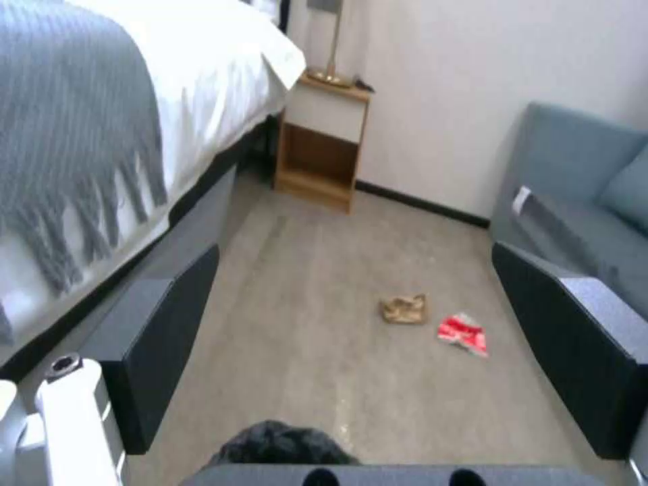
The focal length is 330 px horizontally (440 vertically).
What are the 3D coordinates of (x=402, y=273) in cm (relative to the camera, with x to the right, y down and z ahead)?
(31.1, 8.3, 135.9)

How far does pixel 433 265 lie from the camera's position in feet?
4.852

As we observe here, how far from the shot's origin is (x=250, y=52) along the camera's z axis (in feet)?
3.697

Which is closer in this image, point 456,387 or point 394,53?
point 456,387

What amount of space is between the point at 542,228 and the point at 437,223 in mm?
602

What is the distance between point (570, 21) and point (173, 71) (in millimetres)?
1829

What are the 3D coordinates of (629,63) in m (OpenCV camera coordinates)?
(1.472, -0.670, 1.605)

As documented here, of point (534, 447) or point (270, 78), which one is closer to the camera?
point (534, 447)

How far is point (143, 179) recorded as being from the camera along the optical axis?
0.553 meters

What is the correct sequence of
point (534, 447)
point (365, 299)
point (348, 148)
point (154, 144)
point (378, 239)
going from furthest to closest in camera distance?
1. point (348, 148)
2. point (378, 239)
3. point (365, 299)
4. point (534, 447)
5. point (154, 144)

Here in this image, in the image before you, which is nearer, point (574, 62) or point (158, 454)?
point (158, 454)

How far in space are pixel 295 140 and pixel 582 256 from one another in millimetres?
1380

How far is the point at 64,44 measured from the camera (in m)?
0.416

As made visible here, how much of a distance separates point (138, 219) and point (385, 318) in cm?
78.8

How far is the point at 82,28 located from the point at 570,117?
189.6 centimetres

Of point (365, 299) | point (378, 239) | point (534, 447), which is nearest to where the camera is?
point (534, 447)

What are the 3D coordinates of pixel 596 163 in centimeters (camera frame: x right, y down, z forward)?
(130.5, -30.4, 159.2)

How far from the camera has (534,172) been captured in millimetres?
1654

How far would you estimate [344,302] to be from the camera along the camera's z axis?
3.716 ft

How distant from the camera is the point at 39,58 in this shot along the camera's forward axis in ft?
1.247

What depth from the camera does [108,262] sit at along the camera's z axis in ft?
1.654

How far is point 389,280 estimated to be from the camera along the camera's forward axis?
1301 millimetres

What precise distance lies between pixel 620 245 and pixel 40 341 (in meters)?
1.587
